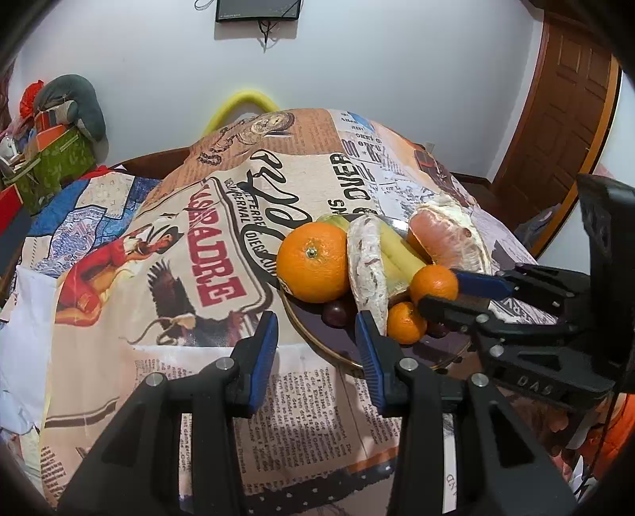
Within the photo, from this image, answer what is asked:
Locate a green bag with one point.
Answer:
[55, 158]

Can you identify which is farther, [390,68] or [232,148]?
[390,68]

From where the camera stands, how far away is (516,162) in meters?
1.467

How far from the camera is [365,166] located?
434 mm

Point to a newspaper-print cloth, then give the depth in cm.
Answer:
(190, 254), 20.7 cm

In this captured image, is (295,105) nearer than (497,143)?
Yes

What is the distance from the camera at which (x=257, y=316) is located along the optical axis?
0.177 meters

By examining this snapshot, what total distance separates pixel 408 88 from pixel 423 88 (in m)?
0.112

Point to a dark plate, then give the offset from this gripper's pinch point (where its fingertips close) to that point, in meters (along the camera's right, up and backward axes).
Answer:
[349,349], offset (0.022, -0.031, -0.032)

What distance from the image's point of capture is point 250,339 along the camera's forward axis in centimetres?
9.8

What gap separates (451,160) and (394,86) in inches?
33.64

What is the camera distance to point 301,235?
0.179 meters

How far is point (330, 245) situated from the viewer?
0.573 ft

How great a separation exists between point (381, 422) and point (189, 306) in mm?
167

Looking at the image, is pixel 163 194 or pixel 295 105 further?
pixel 295 105

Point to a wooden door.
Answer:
[563,118]

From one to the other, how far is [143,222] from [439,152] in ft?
6.311

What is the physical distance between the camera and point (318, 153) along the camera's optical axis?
0.409m

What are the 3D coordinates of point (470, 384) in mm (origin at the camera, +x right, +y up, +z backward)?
(50, -42, -61)

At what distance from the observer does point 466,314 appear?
0.414ft

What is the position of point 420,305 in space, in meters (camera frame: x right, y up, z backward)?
(0.070, -0.034, -0.154)
